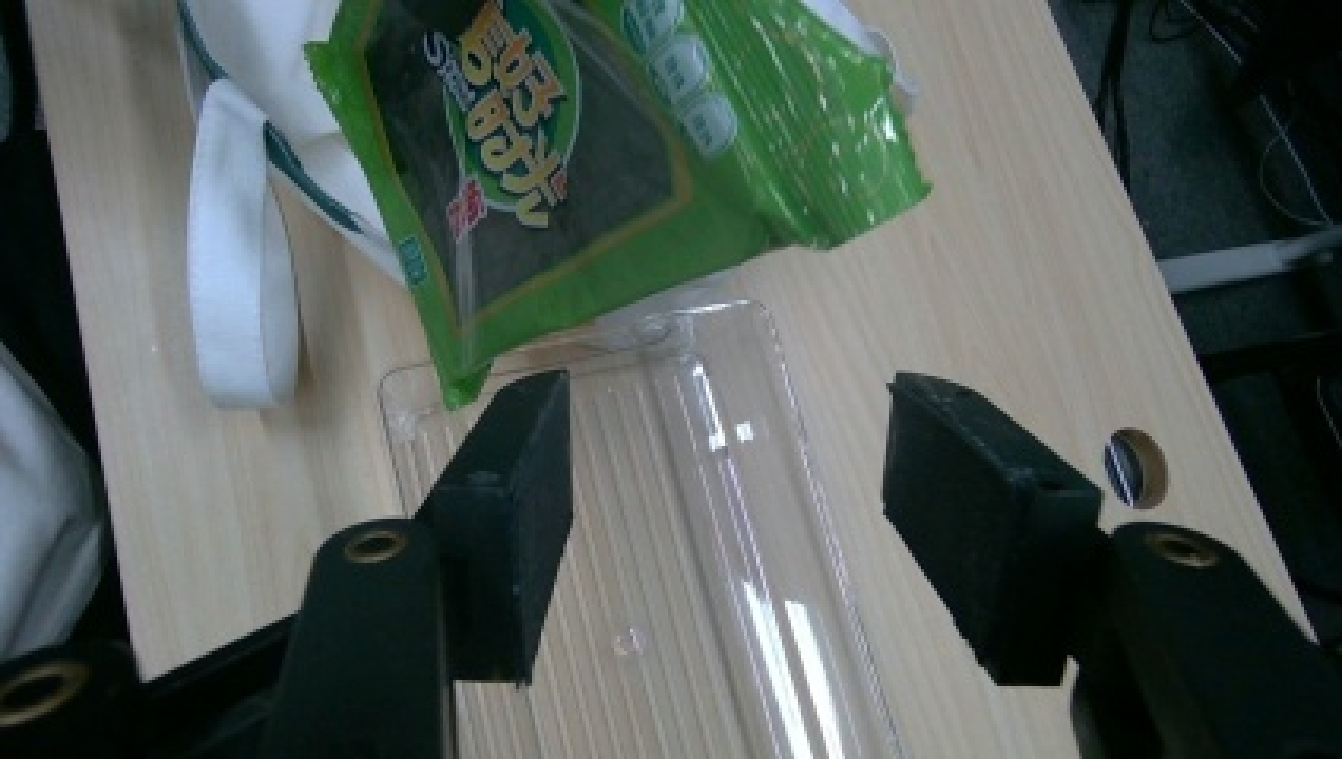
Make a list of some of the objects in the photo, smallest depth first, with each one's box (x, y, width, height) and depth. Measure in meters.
green snack bag: [307, 0, 620, 408]; 0.143 m
white fabric bag: [180, 0, 222, 408]; 0.301 m
clear plastic tray: [380, 304, 519, 455]; 0.328 m

